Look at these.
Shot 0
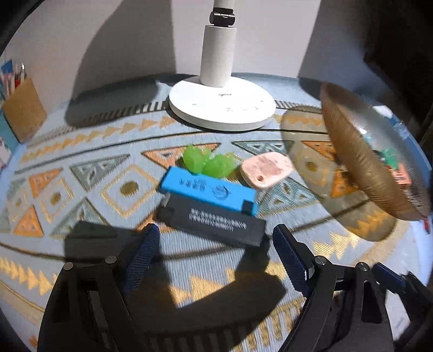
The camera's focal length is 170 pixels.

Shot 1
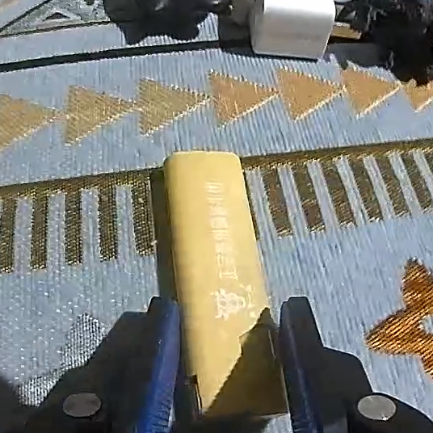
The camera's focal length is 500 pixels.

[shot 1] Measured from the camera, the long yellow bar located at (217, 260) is thirteen centimetres away.
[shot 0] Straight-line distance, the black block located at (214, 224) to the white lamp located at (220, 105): fifteen centimetres.
